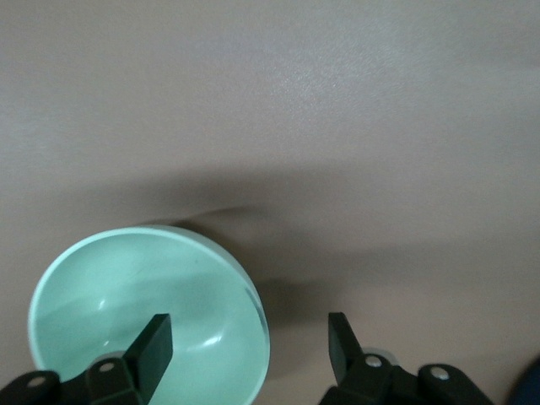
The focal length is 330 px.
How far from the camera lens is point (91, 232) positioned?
8.41 inches

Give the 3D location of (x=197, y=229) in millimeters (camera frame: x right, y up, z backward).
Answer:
(-48, -17, -211)

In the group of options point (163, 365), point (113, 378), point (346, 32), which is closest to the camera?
point (113, 378)

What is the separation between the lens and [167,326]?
0.148m

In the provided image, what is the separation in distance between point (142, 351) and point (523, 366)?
0.254 m

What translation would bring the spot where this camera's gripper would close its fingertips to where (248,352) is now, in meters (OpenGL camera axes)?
(-0.004, -0.035, -0.043)

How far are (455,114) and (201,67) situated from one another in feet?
0.495

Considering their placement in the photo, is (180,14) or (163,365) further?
(180,14)

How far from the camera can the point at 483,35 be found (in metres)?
0.180

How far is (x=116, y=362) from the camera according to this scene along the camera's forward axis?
111mm

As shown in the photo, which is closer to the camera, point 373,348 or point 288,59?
point 288,59

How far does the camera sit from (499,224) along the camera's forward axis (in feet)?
0.668

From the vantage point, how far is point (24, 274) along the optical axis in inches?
8.72

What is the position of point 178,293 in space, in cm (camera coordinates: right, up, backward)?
(-6.3, -6.0, -21.8)

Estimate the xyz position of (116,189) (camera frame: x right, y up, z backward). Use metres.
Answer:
(-0.099, 0.009, -0.206)

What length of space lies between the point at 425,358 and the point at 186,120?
226 millimetres

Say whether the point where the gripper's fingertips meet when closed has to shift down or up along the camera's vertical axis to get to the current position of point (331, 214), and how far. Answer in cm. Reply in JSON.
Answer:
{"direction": "up", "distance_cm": 5.3}

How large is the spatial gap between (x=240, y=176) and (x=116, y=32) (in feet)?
0.357

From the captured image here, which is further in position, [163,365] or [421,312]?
[421,312]

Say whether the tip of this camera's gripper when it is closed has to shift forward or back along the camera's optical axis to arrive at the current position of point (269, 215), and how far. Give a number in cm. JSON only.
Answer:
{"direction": "forward", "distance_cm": 4.3}

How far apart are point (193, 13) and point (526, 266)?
25.7 centimetres

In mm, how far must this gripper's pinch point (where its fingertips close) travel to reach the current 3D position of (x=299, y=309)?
66

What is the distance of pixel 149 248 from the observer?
0.685 ft

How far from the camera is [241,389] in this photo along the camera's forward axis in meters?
0.199

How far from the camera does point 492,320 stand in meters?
0.218

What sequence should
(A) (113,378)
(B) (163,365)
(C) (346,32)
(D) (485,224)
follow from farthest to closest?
1. (D) (485,224)
2. (C) (346,32)
3. (B) (163,365)
4. (A) (113,378)

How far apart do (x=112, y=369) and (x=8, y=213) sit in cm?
16.7
